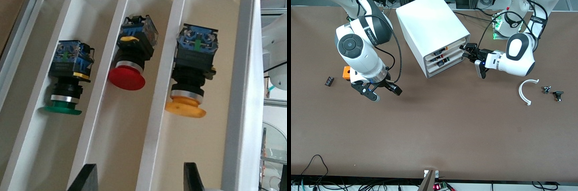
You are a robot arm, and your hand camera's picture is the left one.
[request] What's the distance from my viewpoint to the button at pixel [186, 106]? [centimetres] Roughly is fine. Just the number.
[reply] 22
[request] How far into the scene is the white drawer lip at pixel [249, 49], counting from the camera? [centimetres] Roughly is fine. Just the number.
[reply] 20
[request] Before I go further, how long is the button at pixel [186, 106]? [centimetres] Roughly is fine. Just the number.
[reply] 3
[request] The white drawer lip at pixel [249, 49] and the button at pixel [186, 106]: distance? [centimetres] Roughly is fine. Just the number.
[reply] 7
